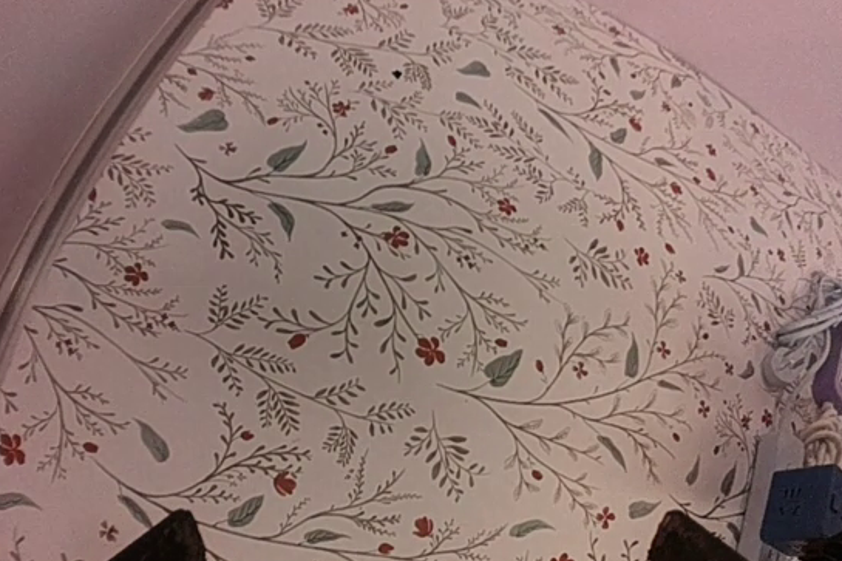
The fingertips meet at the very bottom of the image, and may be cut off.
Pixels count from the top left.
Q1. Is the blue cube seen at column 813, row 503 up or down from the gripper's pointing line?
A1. down

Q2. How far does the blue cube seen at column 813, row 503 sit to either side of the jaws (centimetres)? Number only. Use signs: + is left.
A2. -28.3

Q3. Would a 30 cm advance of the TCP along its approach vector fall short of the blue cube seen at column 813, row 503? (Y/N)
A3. N

